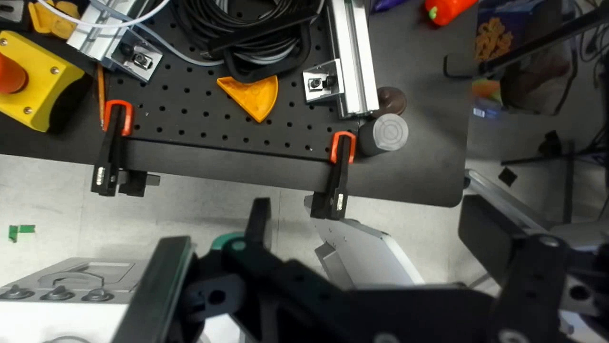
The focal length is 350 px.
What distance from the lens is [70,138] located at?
15.98 inches

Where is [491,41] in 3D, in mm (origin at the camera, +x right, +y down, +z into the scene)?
(540, -378, 1013)

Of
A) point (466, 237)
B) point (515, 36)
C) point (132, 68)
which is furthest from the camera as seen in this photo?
point (515, 36)

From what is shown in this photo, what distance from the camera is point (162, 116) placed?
0.410 metres

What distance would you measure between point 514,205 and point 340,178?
2.999ft

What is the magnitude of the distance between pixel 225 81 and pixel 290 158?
12.2 centimetres

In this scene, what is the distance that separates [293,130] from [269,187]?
0.780 meters

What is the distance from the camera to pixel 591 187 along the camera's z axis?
4.256 ft

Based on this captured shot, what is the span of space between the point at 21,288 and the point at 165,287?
33.51 inches

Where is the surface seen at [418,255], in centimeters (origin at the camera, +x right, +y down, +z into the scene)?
(40.3, 29.6, 124.5)

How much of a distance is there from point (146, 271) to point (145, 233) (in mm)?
1109

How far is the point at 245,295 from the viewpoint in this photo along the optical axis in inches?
4.53

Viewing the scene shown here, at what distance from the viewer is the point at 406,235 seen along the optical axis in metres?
1.246

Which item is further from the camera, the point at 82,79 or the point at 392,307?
the point at 82,79

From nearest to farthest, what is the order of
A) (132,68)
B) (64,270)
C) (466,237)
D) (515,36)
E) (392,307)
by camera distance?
(392,307) < (466,237) < (132,68) < (64,270) < (515,36)

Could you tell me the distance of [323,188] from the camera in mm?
452

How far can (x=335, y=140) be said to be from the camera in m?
0.431

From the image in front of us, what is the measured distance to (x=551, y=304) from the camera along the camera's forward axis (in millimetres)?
81

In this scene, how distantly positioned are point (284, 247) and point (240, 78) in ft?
2.881

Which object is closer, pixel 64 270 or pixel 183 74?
pixel 183 74

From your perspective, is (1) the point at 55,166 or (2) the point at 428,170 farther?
(1) the point at 55,166

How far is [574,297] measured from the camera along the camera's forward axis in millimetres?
114

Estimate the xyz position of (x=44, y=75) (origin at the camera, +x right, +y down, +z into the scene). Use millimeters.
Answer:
(-263, -96, 351)
